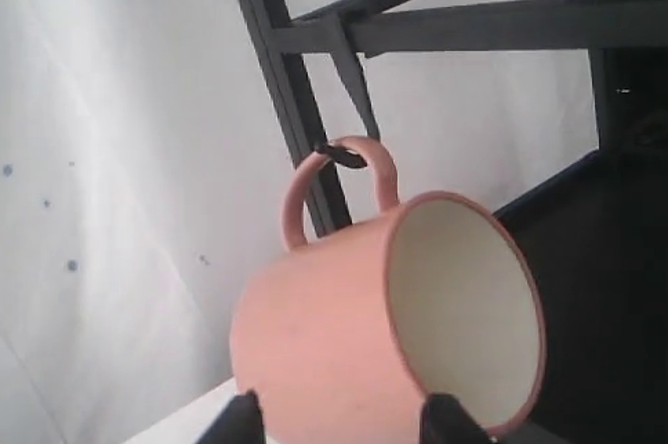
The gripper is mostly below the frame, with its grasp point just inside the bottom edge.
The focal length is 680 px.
> How far is the mug at (336,341) from my fingertips? Measure in m. No need to be exact.
0.10 m
> How far is the hook at (338,157) from my fingertips? Measure in m. No need to be exact.
0.15 m
